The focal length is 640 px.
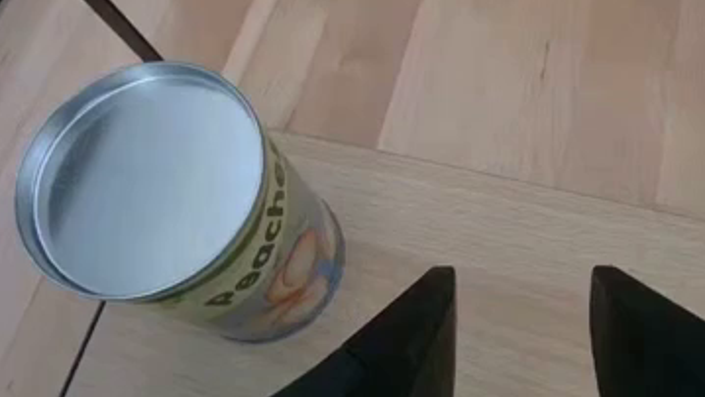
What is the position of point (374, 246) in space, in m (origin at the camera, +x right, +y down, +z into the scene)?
(0.010, 0.020, 0.264)

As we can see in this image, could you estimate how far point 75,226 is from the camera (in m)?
0.18

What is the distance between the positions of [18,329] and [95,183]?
0.588ft

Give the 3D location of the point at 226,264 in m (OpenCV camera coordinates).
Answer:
(-0.033, 0.017, 0.178)

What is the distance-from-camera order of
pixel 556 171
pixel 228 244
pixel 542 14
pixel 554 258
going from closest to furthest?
pixel 228 244, pixel 554 258, pixel 556 171, pixel 542 14

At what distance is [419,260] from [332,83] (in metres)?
0.13

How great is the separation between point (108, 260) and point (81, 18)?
259mm

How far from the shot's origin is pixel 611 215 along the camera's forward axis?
0.25 meters

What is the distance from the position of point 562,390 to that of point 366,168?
0.12 metres

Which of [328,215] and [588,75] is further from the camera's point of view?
[588,75]

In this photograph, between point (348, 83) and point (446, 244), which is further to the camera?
point (348, 83)

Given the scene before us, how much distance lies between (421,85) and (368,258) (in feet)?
0.37

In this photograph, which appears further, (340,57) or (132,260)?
(340,57)

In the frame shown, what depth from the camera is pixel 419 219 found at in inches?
10.38

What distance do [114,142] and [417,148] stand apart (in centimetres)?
16.4

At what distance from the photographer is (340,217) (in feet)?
0.89

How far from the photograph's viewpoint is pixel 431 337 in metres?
0.08

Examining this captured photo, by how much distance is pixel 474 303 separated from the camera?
24.7cm

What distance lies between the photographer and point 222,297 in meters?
0.19

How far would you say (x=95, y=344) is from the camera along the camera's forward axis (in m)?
0.28

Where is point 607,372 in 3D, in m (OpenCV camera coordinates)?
(0.038, 0.026, 0.090)

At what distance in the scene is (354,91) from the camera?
0.34 metres

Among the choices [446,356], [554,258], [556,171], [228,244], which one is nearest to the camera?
[446,356]
